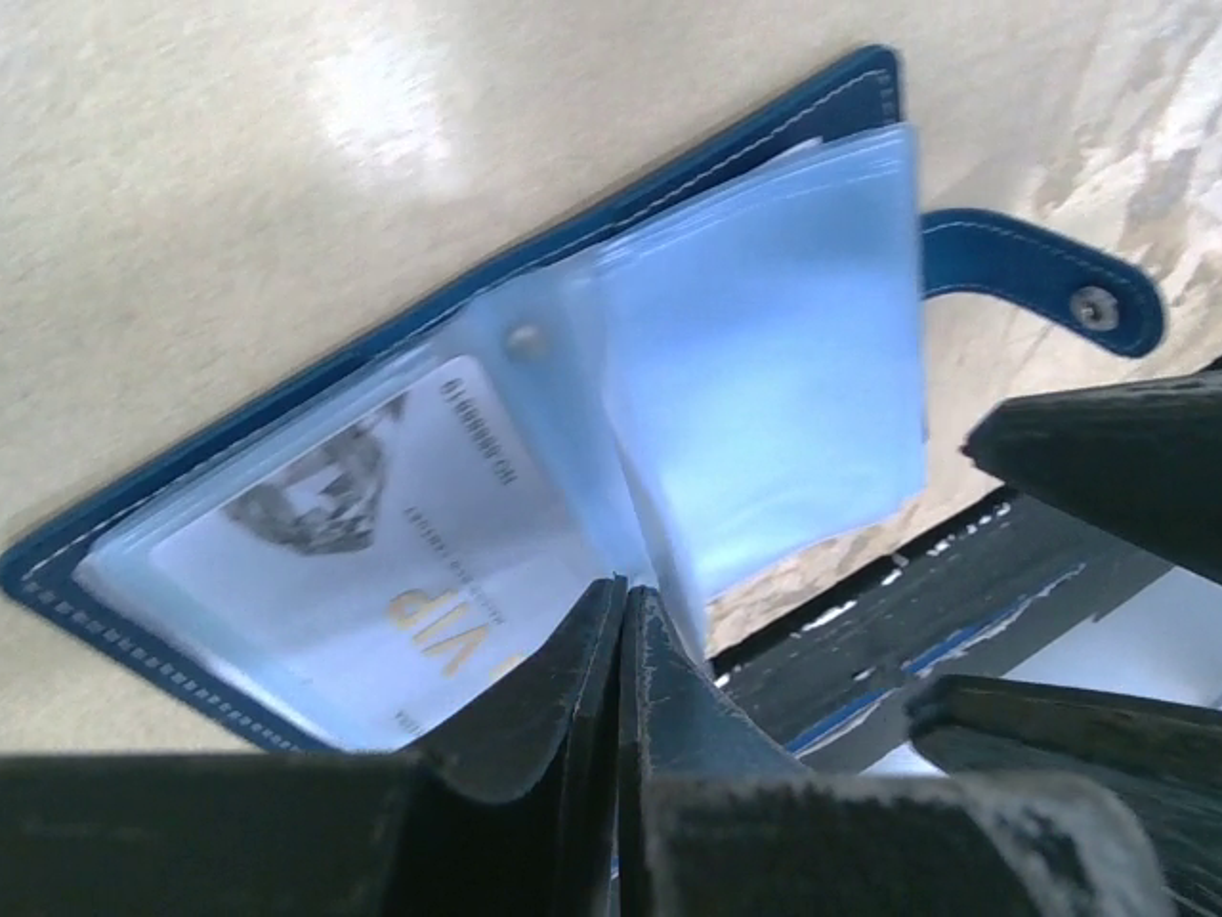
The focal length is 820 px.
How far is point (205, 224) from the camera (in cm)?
10.3
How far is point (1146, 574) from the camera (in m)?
0.361
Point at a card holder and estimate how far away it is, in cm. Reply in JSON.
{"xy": [653, 381], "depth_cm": 14.8}
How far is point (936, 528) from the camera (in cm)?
25.4
